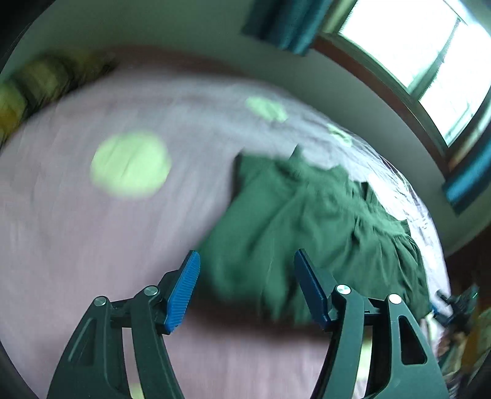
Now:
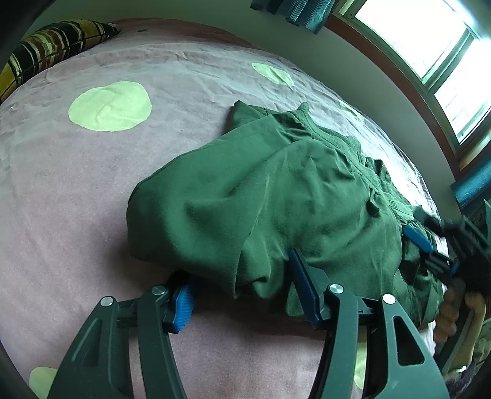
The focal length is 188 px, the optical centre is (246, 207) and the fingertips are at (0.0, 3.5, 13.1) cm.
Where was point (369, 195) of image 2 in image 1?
[354, 226]
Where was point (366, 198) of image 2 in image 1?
[351, 229]
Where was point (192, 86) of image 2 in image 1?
[198, 136]
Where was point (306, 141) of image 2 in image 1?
[301, 194]
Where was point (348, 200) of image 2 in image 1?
[336, 236]
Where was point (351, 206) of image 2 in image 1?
[339, 241]
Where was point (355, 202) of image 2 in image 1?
[342, 236]
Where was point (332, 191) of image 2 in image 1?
[324, 232]
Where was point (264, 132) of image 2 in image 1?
[268, 187]
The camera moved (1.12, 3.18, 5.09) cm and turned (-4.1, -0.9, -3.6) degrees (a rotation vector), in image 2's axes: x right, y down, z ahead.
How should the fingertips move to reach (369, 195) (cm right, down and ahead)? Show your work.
Match in image 1: (354, 226)
Lens distortion: too large to triangulate
Depth by eye ≈ 16.3 cm
Right of the camera ≈ 12.6 cm
Down from the camera ≈ -1.2 cm
From the fingertips = (right, down, depth) - fingertips = (12.6, -1.2, 16.3) - (0.0, 3.5, 13.1) = (12.6, -4.7, 3.2) cm
Between the fingers? no
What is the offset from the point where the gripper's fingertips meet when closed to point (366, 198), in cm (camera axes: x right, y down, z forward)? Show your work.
Match in image 1: (351, 229)
Lens distortion: too large to triangulate
Depth by eye ≈ 15.6 cm
Right of the camera ≈ 11.6 cm
Down from the camera ≈ -0.9 cm
From the fingertips = (right, down, depth) - fingertips = (11.6, -0.9, 15.6) - (0.0, 3.5, 13.1) = (11.6, -4.4, 2.5) cm
Between the fingers? no
